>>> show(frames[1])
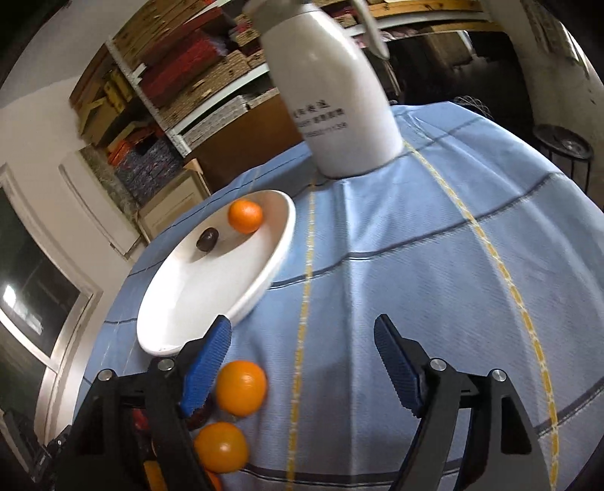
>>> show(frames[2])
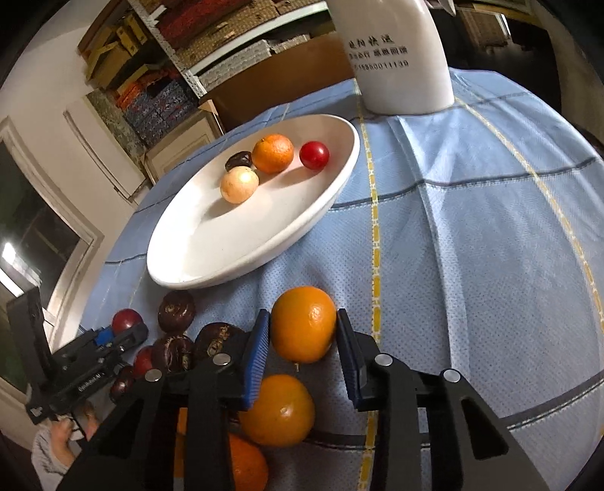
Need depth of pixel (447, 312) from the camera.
The camera is 0.10 m from pixel (447, 312).
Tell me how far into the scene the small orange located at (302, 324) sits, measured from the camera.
The camera is 0.10 m from the small orange located at (302, 324).
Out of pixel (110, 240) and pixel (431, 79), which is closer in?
pixel (431, 79)
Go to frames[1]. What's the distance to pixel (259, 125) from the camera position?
I'd say 0.97 m.
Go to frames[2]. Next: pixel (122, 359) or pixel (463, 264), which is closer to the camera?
The closer one is pixel (463, 264).
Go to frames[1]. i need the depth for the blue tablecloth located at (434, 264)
0.15 m.
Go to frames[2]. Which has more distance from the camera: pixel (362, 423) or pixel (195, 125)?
Farther: pixel (195, 125)
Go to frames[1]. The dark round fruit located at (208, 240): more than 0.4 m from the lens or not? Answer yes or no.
no
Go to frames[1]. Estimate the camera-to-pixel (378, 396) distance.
Estimated at 0.11 m.
